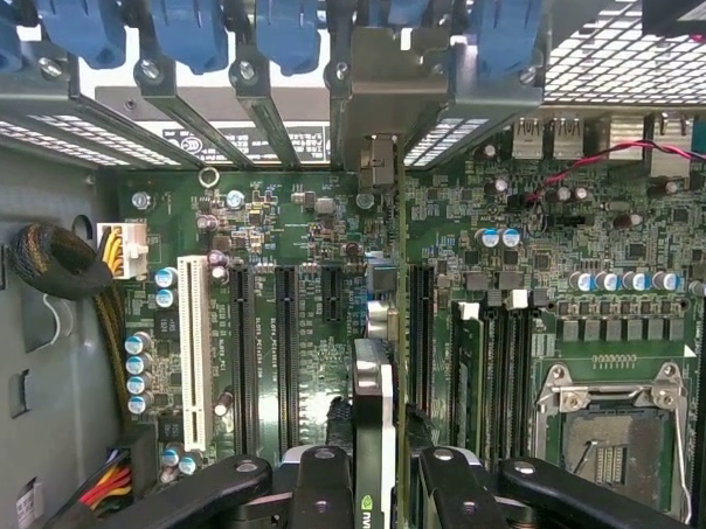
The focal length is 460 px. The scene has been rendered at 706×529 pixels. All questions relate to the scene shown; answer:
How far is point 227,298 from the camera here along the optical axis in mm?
210

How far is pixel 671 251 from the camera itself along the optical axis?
0.219 metres

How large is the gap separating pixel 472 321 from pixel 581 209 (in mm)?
78

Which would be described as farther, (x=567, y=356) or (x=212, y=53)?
(x=567, y=356)

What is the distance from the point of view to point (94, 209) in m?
0.198

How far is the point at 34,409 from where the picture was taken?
157 mm

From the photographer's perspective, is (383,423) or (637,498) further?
(637,498)

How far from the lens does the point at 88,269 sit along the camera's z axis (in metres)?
0.163

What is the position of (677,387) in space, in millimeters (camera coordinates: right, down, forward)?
(159, 60, 222)

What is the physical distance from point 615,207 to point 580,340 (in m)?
0.065

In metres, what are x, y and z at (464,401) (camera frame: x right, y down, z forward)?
(0.050, 0.061, 0.205)

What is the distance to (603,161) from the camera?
0.651 feet

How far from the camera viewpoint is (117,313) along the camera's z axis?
0.205 metres

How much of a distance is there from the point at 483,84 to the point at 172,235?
15.5 cm

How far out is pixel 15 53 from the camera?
0.092m

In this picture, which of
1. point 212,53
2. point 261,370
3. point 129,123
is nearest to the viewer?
point 212,53

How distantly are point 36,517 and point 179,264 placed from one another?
0.342 ft

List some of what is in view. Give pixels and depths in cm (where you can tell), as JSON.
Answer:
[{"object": "braided cable", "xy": [61, 265]}, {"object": "green motherboard", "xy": [307, 224], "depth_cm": 21.1}, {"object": "gpu", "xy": [375, 394]}, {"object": "processor socket", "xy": [610, 439], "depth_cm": 22.2}]
